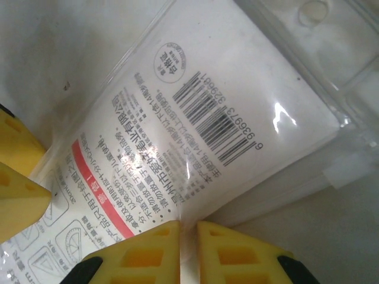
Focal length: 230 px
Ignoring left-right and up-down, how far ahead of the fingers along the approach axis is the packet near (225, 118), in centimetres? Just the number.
1.0
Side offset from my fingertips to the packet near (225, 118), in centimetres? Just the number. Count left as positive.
-1.2
